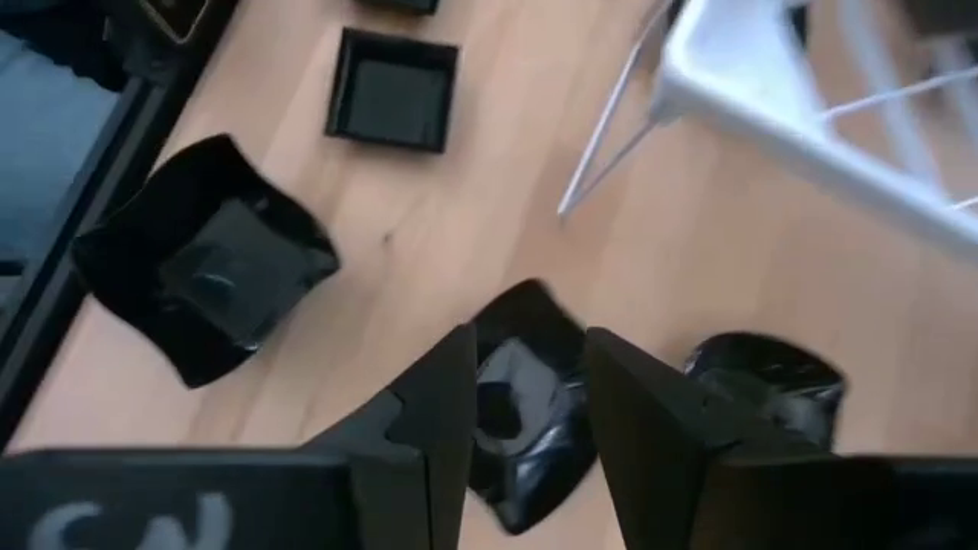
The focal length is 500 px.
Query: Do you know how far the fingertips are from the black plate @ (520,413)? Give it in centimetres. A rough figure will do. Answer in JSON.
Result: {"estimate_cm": 13}
